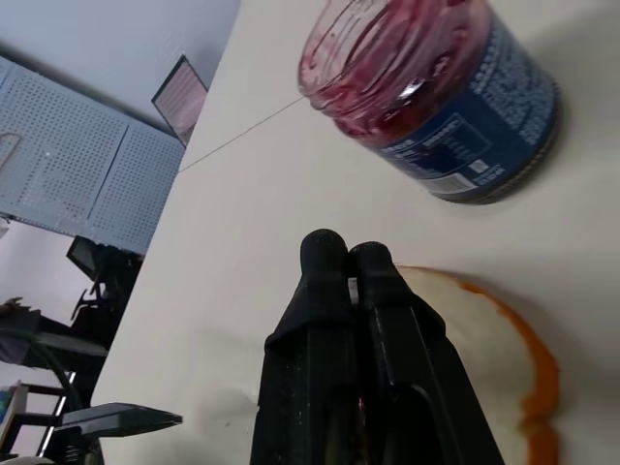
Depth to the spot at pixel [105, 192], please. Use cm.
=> The depth is 129.5 cm.
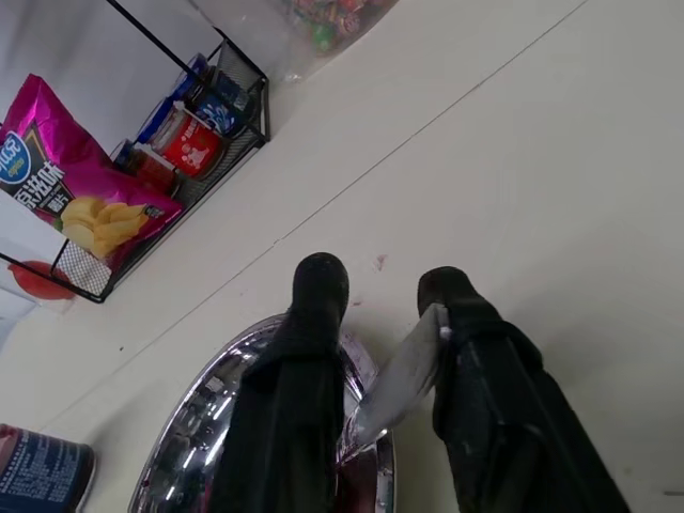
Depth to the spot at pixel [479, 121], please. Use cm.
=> The depth is 20.8 cm.
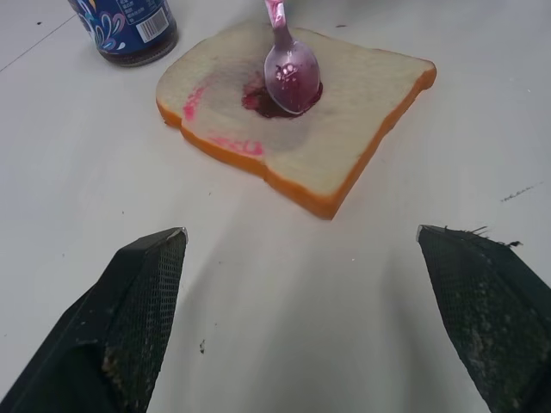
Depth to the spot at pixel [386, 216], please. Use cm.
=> The depth is 14.4 cm.
